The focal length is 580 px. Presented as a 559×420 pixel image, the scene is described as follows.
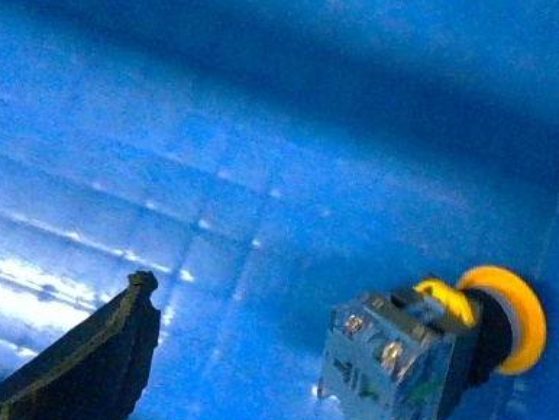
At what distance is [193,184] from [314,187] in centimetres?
4.8

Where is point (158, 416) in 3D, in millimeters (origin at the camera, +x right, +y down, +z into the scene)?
(-45, 78, 231)

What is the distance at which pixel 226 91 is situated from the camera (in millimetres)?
234

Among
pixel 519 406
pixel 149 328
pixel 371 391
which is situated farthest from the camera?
pixel 519 406

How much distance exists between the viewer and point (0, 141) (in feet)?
0.77

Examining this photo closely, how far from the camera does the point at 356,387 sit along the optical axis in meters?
0.18

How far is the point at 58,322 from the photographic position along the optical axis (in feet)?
0.76

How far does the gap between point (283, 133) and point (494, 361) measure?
11.7 centimetres

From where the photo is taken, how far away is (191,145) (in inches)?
9.20

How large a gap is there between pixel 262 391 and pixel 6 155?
0.13m

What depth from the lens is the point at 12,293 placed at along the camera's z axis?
23.3 cm

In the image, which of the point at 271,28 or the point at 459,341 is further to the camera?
the point at 271,28

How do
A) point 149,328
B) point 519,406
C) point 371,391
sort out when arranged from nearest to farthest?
point 149,328 < point 371,391 < point 519,406

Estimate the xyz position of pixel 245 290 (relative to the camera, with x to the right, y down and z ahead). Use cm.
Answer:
(-1.3, 3.1, 23.1)

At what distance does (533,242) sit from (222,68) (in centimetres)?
14.6

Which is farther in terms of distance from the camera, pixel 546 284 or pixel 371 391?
pixel 546 284

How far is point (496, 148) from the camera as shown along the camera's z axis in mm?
231

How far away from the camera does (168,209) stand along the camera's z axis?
23.3 cm

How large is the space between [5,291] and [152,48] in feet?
0.36

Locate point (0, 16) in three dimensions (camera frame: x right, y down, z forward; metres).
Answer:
(-0.109, -0.077, 0.237)

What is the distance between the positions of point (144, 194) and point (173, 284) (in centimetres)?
3.7

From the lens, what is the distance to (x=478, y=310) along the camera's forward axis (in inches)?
7.73
